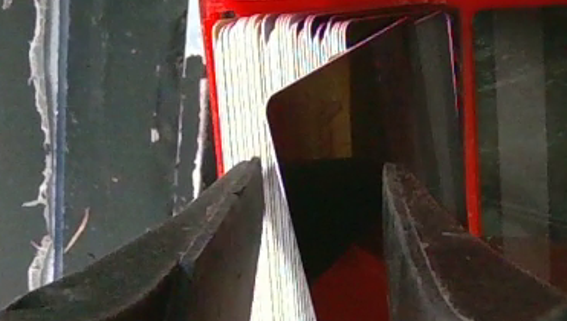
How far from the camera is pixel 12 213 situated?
27.6 cm

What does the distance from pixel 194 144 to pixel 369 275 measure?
104 mm

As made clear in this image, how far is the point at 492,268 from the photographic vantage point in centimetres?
8.6

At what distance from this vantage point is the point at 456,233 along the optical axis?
100 millimetres

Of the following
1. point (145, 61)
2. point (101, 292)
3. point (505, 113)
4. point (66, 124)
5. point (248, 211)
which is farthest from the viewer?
point (66, 124)

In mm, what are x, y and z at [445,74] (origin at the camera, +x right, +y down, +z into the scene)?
(40, -21, 159)

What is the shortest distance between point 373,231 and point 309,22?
0.155ft

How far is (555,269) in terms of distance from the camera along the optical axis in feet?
0.59

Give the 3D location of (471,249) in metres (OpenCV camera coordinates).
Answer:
(0.027, 0.013, 0.093)

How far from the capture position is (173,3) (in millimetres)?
222

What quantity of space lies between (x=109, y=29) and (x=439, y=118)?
130 millimetres

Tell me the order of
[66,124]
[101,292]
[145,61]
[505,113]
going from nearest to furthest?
[101,292], [505,113], [145,61], [66,124]

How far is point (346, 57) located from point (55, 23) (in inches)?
5.92

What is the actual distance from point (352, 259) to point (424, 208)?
35 mm

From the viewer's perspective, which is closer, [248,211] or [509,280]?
[509,280]

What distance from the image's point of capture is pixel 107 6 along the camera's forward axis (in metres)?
0.23

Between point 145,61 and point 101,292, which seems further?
point 145,61

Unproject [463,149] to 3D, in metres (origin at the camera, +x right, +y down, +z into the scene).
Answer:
(0.050, -0.003, 0.180)

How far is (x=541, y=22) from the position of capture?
16.6 centimetres

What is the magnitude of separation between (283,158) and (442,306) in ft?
0.19

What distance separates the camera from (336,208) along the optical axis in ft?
0.45

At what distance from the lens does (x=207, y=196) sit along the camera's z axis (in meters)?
0.12
